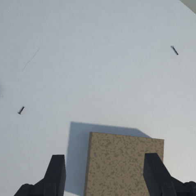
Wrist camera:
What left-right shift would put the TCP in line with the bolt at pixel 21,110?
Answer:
Left: 15.3 cm
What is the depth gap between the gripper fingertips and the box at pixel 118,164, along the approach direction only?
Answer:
17.7 cm
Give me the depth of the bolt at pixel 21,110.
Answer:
45.0 cm
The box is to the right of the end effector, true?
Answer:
Yes
